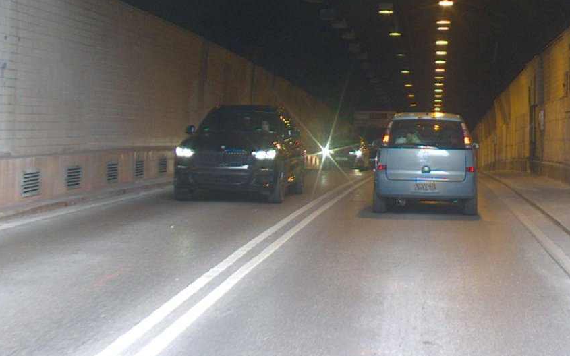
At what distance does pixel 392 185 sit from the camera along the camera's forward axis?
1649 cm

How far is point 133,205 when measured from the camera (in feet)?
60.0

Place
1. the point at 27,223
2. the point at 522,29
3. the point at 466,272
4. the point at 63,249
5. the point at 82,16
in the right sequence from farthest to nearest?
the point at 522,29
the point at 82,16
the point at 27,223
the point at 63,249
the point at 466,272

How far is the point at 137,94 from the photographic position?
2463 centimetres

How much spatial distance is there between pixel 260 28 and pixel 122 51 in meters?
12.6

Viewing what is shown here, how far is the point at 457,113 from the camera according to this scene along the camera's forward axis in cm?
1726

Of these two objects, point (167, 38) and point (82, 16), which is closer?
point (82, 16)

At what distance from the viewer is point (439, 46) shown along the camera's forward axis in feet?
152

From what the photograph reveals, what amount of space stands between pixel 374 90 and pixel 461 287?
57480 millimetres

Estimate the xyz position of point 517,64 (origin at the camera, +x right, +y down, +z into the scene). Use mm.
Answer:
(9196, -4282, 42490)

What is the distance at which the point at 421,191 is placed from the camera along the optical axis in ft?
53.8

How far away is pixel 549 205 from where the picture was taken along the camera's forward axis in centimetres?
1827

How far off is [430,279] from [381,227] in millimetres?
4795

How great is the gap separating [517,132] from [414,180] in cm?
2695

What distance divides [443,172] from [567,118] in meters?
11.1

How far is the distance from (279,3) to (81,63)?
12.2 meters

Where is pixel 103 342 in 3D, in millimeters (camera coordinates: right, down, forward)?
(-1182, 1027, 7516)

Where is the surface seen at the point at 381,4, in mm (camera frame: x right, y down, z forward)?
(3083, -5336, 34851)

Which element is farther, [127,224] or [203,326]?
[127,224]

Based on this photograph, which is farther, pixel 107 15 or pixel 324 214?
pixel 107 15

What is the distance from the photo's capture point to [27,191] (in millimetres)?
16920

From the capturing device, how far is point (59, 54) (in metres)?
19.6

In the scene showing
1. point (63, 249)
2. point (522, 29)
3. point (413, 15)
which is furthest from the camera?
point (413, 15)
